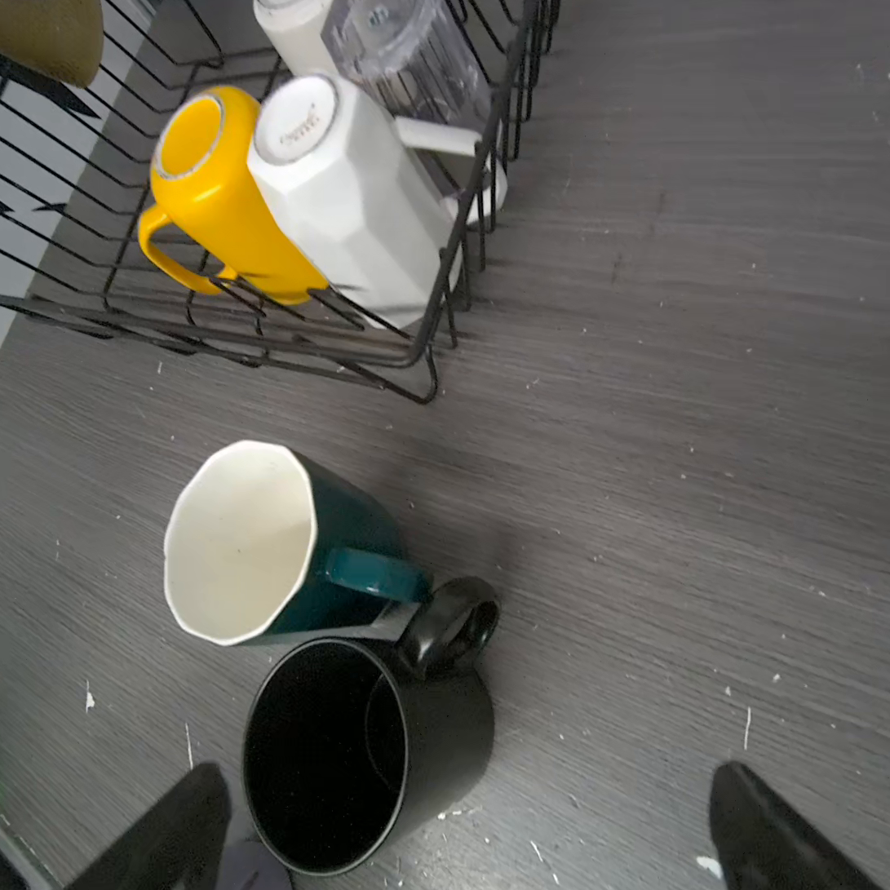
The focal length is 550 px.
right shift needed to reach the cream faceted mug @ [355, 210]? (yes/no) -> no
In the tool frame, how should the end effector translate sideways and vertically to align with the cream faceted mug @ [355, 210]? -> 2.3 in to the left, 3.0 in up
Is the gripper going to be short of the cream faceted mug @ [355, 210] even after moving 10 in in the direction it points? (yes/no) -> no
